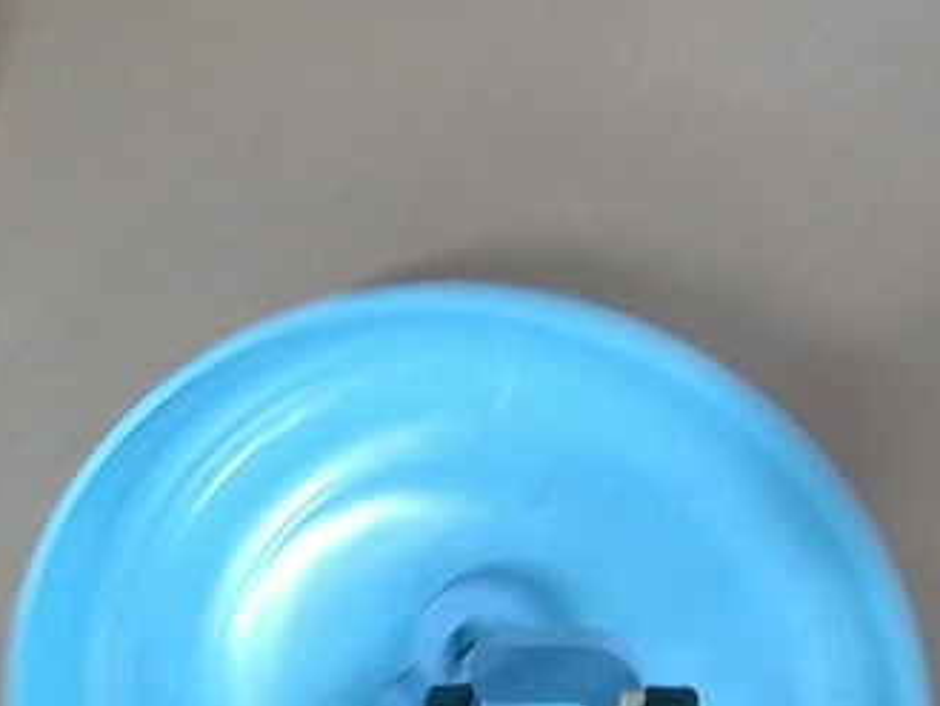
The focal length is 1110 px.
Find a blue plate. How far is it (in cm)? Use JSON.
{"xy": [387, 447], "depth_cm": 24.5}
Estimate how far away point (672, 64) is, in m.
0.240
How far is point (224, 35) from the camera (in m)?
0.246
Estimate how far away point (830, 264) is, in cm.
24.3
